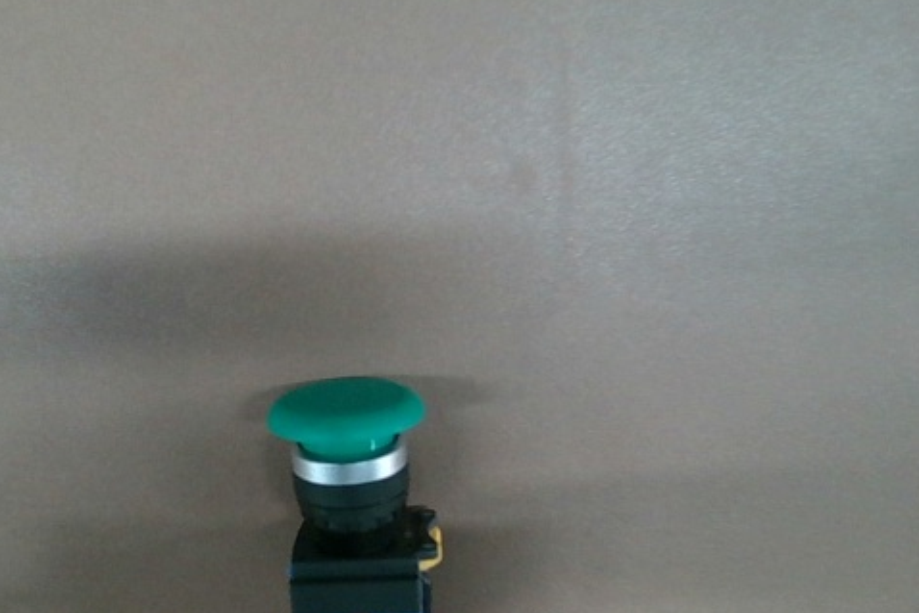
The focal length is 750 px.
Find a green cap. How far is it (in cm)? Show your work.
Location: (343, 417)
Edge pixels: (268, 419), (422, 419)
Size in the image = 422 - 268 = 154 px
Real size ≈ 3.7 cm
Distance from the camera = focal length · real size / size in the image = 750 · 3.7 / 154 = 18.0 cm
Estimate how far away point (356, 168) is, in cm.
19.0
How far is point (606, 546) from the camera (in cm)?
20.3
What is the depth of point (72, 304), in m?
0.201
